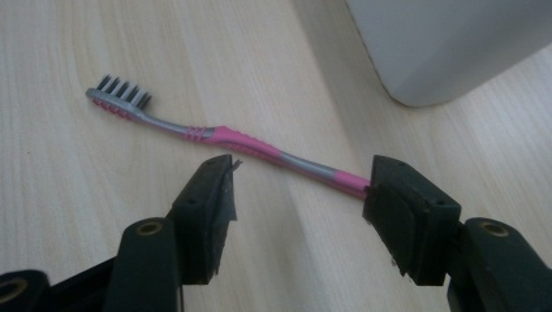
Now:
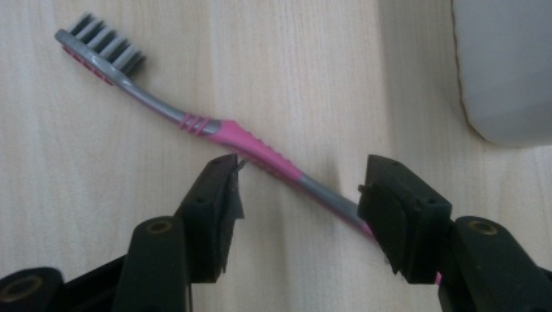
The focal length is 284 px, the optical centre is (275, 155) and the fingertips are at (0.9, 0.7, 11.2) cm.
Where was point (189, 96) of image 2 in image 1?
[187, 118]
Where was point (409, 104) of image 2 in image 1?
[346, 93]
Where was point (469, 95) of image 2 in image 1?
[384, 77]
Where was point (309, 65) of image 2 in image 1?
[268, 81]
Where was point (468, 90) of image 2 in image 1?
[382, 74]
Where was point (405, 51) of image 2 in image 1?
[333, 59]
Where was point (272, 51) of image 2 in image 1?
[240, 77]
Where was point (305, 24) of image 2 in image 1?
[258, 55]
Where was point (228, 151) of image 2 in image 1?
[223, 151]
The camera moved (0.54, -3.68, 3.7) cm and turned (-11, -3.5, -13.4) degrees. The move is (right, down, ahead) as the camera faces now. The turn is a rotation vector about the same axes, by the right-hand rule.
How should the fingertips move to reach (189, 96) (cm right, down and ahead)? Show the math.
Match in image 1: (187, 118)
Lens distortion: small
Without the rotation = (187, 118) rotated by (11, 3.5, 13.4) degrees = (219, 43)
Shift in y = 43 - 96 = -53 px
Pixels from centre = 43 - 155 = -112 px
Depth = (focal length · move down - pixels from centre · move ahead) / shift = (284 · (-3.68) - (-112) · 3.7) / (-53) = (-1045.12 - (-414.4)) / (-53) = -630.72 / (-53) = 11.9 cm
Right of the camera = (x - centre x) · depth / focal length = (189 - 275) · 11.9 / 284 = -3.6 cm
Down from the camera = (y - centre y) · depth / focal length = (96 - 155) · 11.9 / 284 = -2.5 cm
From the fingertips = (right, down, depth) - fingertips = (-3.6, -2.5, 11.9) - (0.9, 0.7, 11.2) = (-4.5, -3.2, 0.7) cm
Would closing now pinch that exact spot? no
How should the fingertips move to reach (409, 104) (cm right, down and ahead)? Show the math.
Match in image 1: (346, 93)
Lens distortion: small
Without the rotation = (346, 93) rotated by (11, 3.5, 13.4) degrees = (390, 54)
Shift in y = 54 - 104 = -50 px
Pixels from centre = 54 - 155 = -101 px
Depth = (focal length · move down - pixels from centre · move ahead) / shift = (284 · (-3.68) - (-101) · 3.7) / (-50) = (-1045.12 - (-373.7)) / (-50) = -671.42 / (-50) = 13.4 cm
Right of the camera = (x - centre x) · depth / focal length = (409 - 275) · 13.4 / 284 = 6.3 cm
Down from the camera = (y - centre y) · depth / focal length = (104 - 155) · 13.4 / 284 = -2.4 cm
From the fingertips = (right, down, depth) - fingertips = (6.3, -2.4, 13.4) - (0.9, 0.7, 11.2) = (5.4, -3.1, 2.2) cm
Would closing now pinch that exact spot? no
